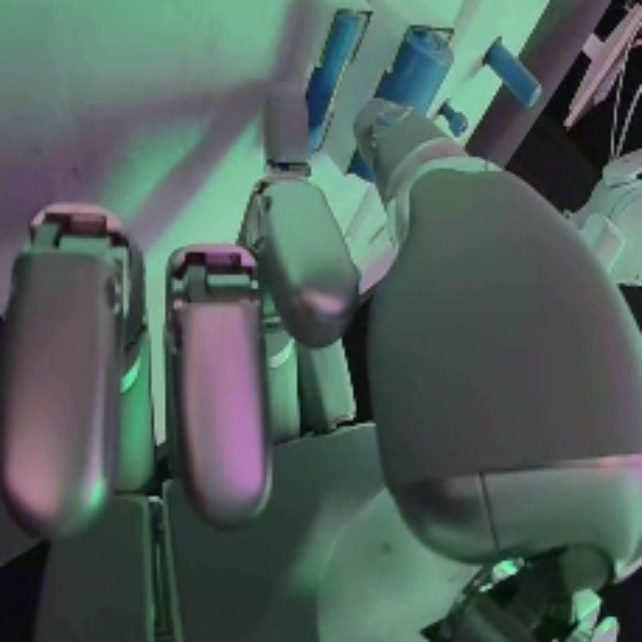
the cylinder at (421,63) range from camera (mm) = 123
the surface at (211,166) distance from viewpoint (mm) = 132
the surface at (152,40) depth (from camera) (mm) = 81
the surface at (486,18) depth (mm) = 181
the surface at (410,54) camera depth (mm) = 122
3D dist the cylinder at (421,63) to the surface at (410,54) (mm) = 5
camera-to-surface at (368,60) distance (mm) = 125
